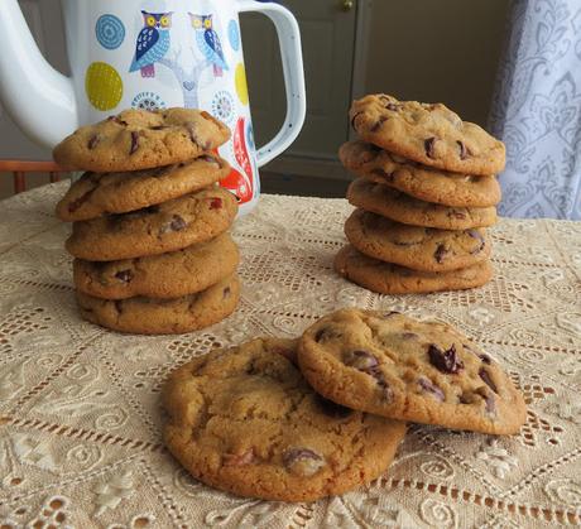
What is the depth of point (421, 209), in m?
0.36
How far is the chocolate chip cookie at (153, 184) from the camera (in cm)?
31.1
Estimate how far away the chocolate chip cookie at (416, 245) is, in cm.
36.5
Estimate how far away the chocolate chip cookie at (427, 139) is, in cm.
34.7
